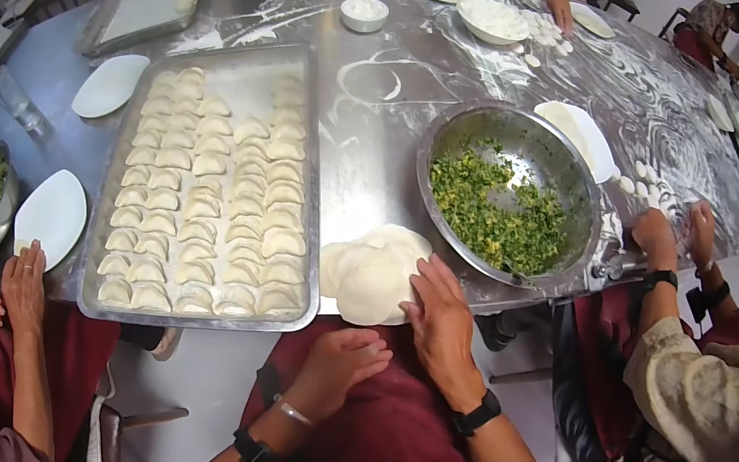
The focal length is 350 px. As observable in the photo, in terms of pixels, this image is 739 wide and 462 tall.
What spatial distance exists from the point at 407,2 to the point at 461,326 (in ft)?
2.48

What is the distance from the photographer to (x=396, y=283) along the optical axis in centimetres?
43.1

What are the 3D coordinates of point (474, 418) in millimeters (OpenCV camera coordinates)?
(123, 209, 339)

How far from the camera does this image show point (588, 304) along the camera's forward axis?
0.56 meters

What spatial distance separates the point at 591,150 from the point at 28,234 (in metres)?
1.06

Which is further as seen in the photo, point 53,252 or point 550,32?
point 550,32

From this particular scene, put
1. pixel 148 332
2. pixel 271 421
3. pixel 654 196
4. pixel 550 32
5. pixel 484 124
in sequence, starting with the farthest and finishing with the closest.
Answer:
pixel 148 332 → pixel 550 32 → pixel 654 196 → pixel 484 124 → pixel 271 421

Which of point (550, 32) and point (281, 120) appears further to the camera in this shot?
point (550, 32)

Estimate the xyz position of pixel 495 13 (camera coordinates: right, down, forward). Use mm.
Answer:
(308, -495, 658)

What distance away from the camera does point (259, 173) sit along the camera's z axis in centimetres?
47.1

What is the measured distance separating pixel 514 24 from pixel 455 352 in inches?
28.04

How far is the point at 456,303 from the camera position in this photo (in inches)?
14.97

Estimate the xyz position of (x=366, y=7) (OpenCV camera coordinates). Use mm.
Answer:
(6, -475, 636)

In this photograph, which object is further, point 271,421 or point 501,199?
point 501,199

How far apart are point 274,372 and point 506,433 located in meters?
0.34

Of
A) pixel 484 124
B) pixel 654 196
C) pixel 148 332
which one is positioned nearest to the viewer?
pixel 484 124

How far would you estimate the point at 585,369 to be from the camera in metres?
0.51

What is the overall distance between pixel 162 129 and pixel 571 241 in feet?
2.21

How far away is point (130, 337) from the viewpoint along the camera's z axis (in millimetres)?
864

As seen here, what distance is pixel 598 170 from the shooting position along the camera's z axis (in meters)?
0.56

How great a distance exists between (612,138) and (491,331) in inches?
26.02

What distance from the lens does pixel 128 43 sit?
60.2 centimetres

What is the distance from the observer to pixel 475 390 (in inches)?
13.77
